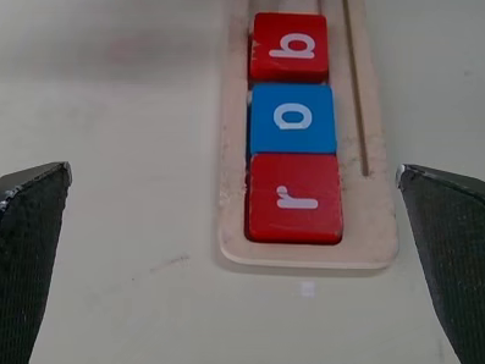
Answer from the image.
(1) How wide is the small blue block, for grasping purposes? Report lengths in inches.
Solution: 1.2
